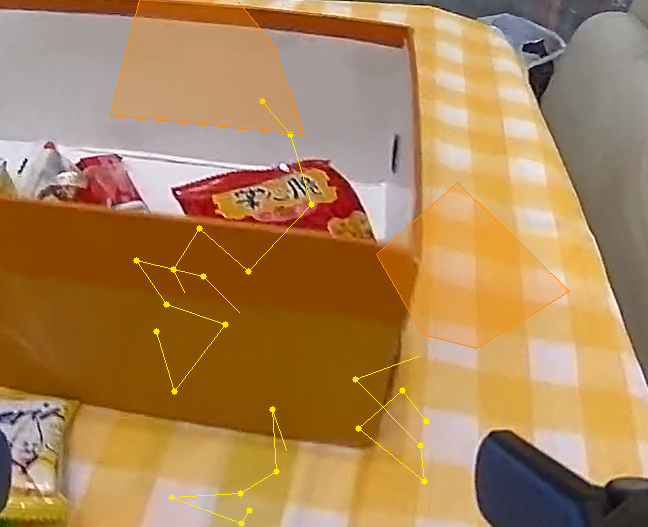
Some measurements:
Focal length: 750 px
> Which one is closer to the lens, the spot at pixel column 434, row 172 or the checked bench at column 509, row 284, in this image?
Should be the checked bench at column 509, row 284.
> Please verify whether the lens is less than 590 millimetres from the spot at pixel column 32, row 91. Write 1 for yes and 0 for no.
1
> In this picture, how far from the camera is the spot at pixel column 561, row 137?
Depth: 884 millimetres.
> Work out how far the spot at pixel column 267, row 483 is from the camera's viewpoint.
It's about 316 millimetres away.
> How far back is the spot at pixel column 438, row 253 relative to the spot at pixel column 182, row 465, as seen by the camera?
About 131 millimetres.
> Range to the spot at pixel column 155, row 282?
Somewhere near 283 millimetres.
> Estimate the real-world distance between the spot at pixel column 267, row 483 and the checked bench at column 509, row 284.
Somewhere around 194 millimetres.
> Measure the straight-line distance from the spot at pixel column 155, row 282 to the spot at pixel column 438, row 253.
Somewhere around 211 millimetres.
